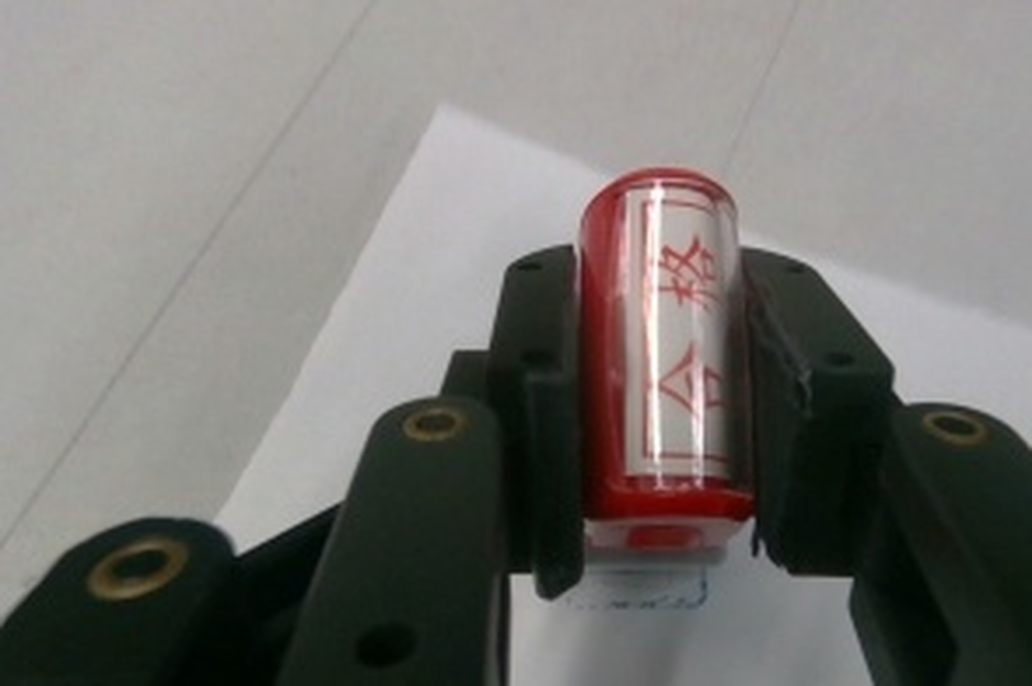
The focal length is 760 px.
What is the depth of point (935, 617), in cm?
7.5
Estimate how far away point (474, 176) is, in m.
0.151
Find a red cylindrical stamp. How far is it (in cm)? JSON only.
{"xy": [666, 400], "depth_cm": 9.6}
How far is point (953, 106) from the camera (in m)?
0.166
